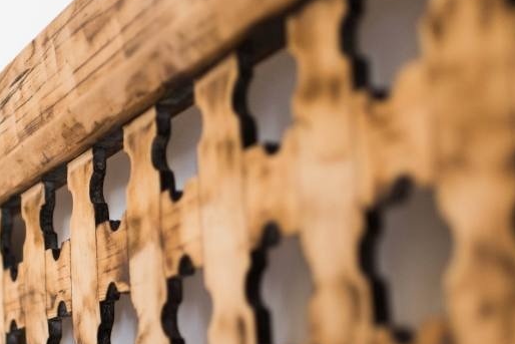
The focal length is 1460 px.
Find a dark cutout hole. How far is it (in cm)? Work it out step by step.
Position in the image: (406, 258)
Edge pixels: (405, 337), (408, 182)
Apparent size = sqrt((408 - 405)^2 + (337 - 182)^2) = 155 px
Actual size ≈ 6.7 cm
Depth = focal length * actual size / apparent size = 1460 * 6.7 / 155 = 63.1 cm
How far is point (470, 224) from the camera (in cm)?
53.6
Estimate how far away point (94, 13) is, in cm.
77.4
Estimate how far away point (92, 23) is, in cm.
77.7
